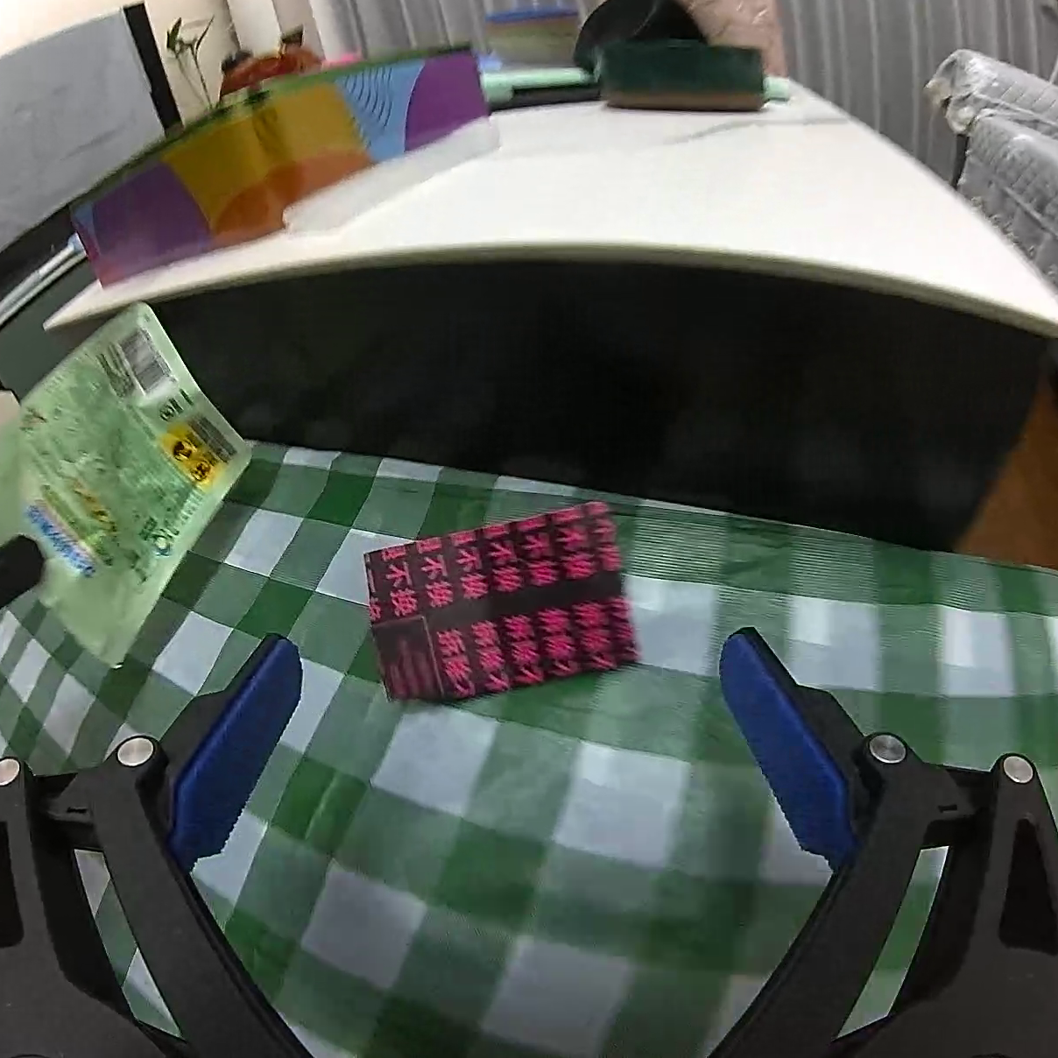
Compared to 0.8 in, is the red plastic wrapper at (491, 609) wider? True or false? True
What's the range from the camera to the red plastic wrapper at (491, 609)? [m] Roughly 0.159 m.
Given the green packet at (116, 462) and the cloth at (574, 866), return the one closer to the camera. Pretty sure it's the cloth.
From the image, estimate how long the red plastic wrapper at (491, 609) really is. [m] 0.075 m.
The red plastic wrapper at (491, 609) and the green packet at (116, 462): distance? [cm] They're about 15.7 cm apart.
